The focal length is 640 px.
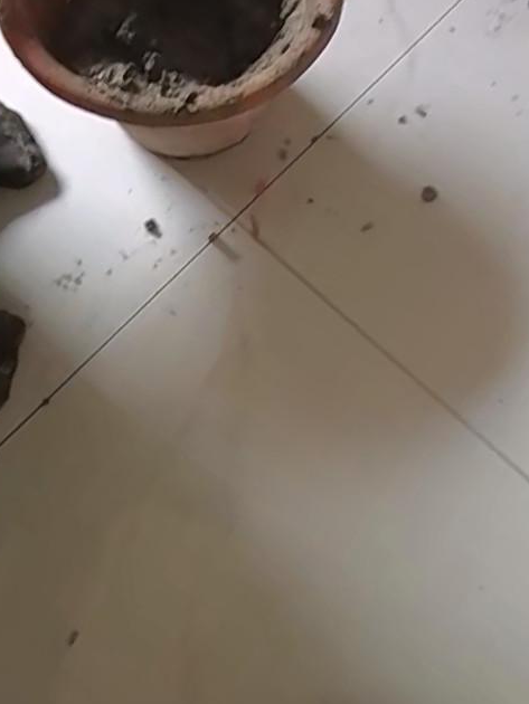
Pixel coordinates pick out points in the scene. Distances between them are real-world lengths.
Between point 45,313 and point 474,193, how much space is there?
1.382ft

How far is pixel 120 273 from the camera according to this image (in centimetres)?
57.4

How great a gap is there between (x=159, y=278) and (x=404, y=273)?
25.3cm

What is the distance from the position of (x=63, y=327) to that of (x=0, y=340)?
54 millimetres

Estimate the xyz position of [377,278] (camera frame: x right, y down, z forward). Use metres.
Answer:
(0.117, -0.077, 0.665)

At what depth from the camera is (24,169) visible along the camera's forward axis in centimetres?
56.9

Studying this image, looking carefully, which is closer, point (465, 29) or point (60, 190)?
point (60, 190)

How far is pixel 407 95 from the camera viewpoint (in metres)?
0.623

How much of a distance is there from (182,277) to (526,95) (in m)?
0.394

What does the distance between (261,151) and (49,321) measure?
25.6 centimetres

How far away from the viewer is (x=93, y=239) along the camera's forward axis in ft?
1.897

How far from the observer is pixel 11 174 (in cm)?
56.8

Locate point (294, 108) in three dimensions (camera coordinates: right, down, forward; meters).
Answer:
(0.029, -0.236, 0.599)

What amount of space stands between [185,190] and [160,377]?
0.175 meters

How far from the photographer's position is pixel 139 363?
567 millimetres

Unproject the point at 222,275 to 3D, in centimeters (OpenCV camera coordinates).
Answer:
(-3.9, -7.0, 57.6)

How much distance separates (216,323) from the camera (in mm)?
573

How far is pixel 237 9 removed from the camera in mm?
552

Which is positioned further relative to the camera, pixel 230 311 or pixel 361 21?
pixel 361 21

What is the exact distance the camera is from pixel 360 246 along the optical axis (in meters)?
0.659
